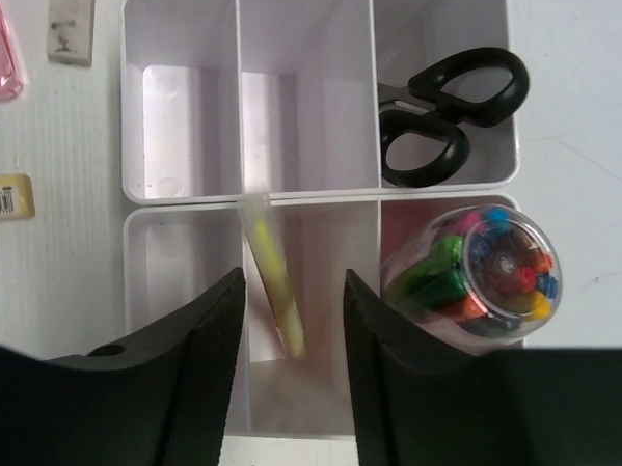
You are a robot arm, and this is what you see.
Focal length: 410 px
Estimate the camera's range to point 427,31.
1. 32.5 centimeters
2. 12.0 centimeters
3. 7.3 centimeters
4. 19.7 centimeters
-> 4
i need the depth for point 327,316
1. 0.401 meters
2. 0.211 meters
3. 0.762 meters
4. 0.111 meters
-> 2
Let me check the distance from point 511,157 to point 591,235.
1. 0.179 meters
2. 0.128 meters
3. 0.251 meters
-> 3
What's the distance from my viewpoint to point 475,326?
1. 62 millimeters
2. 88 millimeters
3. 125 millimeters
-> 3
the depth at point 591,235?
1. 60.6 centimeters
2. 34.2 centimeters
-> 2
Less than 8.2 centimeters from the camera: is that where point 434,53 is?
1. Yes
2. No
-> 2
